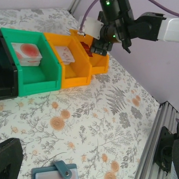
Relative to my fingers, the pale red-marked card at column 27, row 52 is on my left.
The axial distance from the jaws to the pale red-marked card at column 27, row 52 is 390 millimetres.
